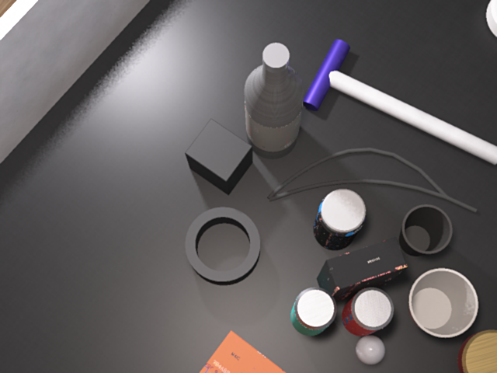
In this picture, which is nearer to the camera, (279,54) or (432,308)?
(279,54)

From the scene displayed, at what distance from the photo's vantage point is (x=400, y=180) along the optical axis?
1.205 meters

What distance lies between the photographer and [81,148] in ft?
4.014

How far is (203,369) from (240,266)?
24.2 centimetres

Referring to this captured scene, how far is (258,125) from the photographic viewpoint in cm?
107.8

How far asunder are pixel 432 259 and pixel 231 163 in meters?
0.321

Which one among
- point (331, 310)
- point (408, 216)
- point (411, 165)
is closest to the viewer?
point (331, 310)

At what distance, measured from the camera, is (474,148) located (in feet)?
3.907

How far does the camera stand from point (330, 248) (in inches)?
45.76

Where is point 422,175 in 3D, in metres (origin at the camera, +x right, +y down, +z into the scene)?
(0.252, -0.016, 1.203)

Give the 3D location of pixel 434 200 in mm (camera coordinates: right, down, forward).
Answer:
(269, 21, 1197)

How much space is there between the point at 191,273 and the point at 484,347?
41.5 centimetres

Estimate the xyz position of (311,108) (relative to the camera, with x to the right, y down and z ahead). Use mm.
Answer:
(94, -115, 1223)

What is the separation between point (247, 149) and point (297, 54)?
20.8 cm

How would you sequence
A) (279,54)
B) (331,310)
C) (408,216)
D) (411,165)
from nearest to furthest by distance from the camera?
(279,54) < (331,310) < (408,216) < (411,165)

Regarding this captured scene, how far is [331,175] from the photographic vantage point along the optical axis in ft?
3.965

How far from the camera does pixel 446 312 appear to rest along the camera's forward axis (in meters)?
1.155

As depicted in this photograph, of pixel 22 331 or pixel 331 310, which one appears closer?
pixel 331 310

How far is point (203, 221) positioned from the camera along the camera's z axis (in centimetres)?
114.6

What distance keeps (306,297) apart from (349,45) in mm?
424

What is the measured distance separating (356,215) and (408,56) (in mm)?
324

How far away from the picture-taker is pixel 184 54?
125.6 centimetres

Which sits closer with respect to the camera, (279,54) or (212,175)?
(279,54)
